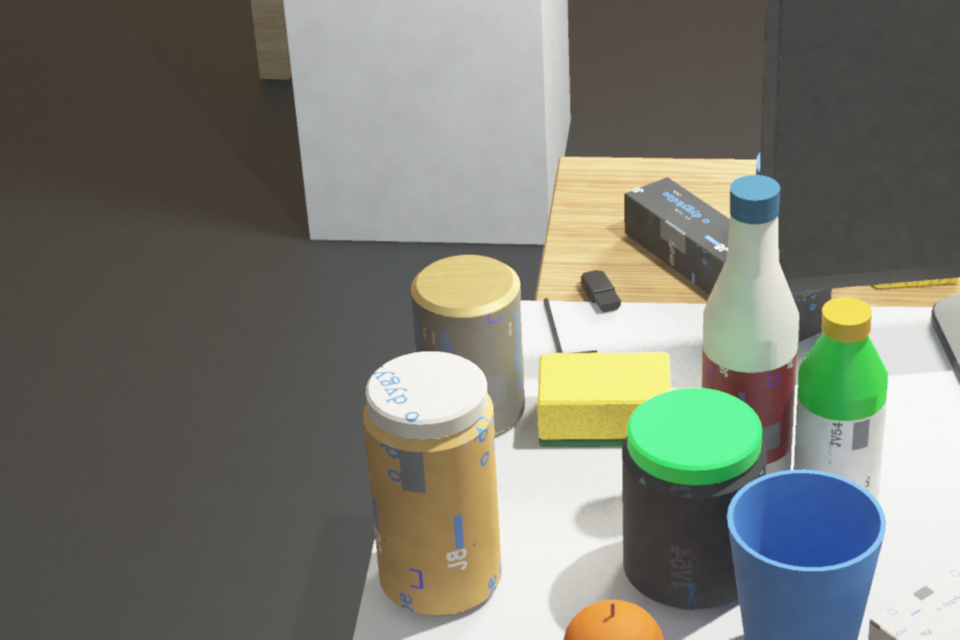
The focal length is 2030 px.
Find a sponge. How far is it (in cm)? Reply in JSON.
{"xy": [595, 395], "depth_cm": 138.1}
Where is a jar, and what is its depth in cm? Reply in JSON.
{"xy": [433, 482], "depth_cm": 119.8}
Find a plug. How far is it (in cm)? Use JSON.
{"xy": [600, 290], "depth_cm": 153.8}
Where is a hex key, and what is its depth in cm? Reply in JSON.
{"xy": [555, 331], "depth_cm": 150.8}
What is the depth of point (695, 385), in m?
1.451
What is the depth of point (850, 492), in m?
1.186
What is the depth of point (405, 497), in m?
1.208
